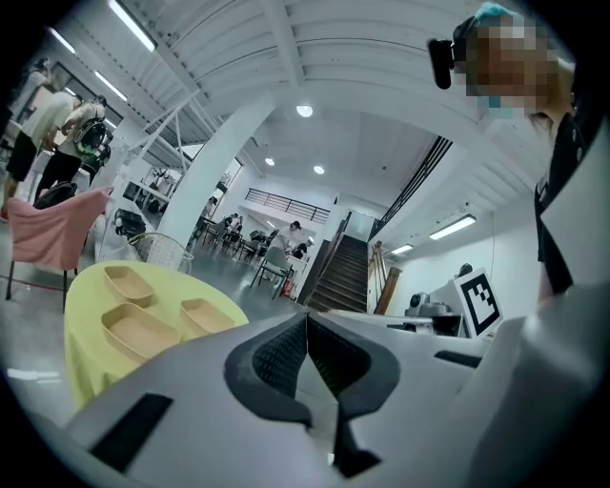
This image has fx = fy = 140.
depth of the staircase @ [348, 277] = 12 ft
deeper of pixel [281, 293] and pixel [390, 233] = Pixel [390, 233]
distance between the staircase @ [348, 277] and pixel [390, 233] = 5 ft
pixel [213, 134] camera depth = 4 ft
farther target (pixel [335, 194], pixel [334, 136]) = Pixel [335, 194]
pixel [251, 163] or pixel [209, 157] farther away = Pixel [251, 163]
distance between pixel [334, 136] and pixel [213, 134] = 17 ft
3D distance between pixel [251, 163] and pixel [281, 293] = 25 ft
